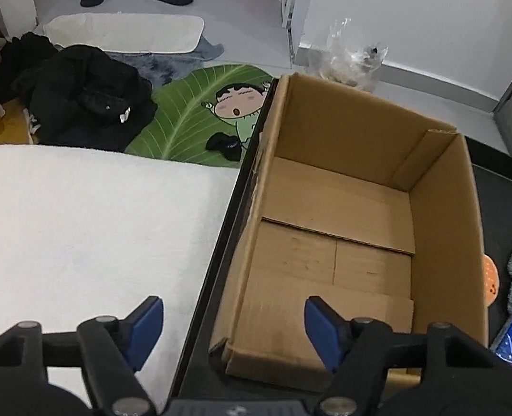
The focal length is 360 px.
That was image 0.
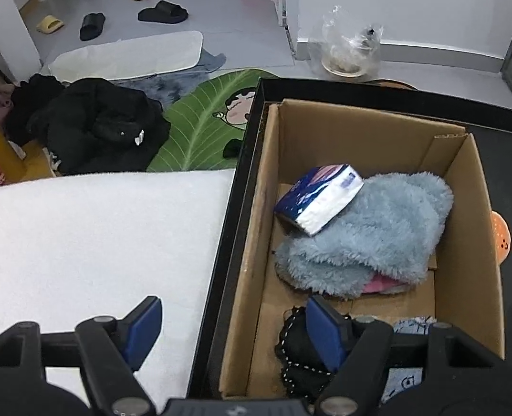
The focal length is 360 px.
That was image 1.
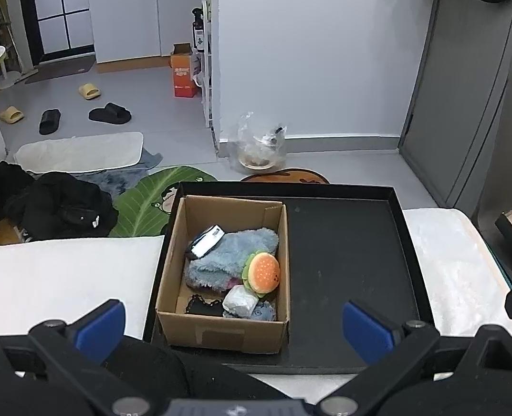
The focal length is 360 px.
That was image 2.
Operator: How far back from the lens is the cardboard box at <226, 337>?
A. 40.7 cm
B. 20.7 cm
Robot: A
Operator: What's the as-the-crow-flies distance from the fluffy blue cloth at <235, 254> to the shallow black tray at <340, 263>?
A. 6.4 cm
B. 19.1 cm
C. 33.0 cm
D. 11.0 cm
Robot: B
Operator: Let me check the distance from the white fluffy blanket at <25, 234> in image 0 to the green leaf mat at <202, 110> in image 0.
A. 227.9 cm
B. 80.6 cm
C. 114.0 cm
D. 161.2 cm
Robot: B
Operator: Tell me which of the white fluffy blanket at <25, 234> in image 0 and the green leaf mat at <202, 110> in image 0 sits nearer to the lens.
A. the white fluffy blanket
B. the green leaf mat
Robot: A
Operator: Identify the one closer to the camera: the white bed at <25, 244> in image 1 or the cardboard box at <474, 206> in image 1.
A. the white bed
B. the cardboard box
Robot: B
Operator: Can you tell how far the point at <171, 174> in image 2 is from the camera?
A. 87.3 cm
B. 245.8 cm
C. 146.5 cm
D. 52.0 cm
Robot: C
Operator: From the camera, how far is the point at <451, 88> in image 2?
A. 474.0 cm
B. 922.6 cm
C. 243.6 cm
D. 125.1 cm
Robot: D
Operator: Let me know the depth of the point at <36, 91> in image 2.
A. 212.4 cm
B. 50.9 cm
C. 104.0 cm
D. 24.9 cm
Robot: A
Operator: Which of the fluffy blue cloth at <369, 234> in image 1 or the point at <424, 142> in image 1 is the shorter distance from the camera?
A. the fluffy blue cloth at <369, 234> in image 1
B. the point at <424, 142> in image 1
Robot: A
